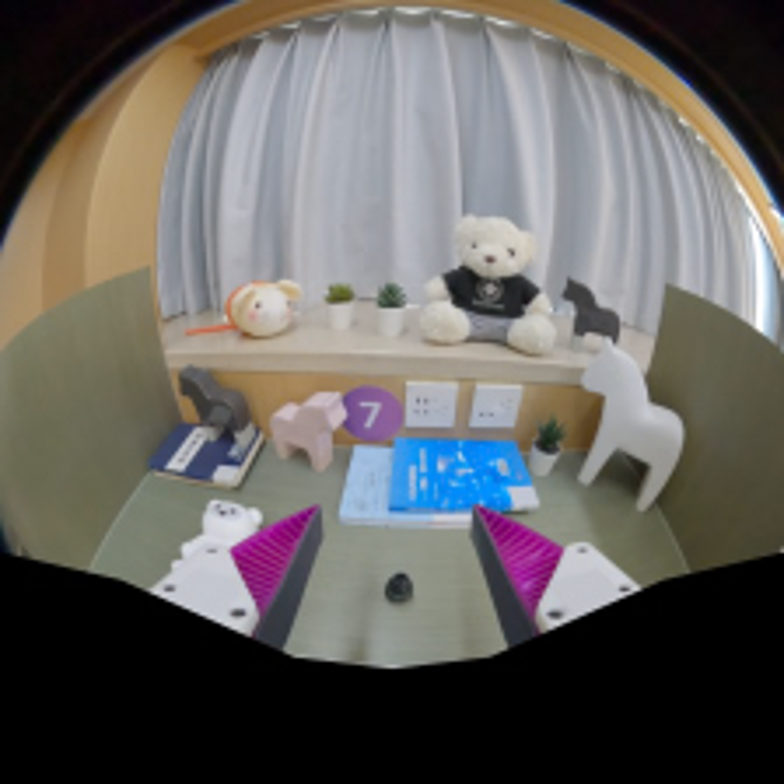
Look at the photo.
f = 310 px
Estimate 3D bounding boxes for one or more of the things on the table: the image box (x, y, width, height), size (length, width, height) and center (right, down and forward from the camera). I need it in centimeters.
- small black object: [385, 574, 28, 28]; [2.7, 2.1, 5.7]; [0.9, 23.6, 30.2] cm
- light blue book: [340, 444, 132, 84]; [19.6, 16.3, 1.8]; [2.0, 15.7, 49.1] cm

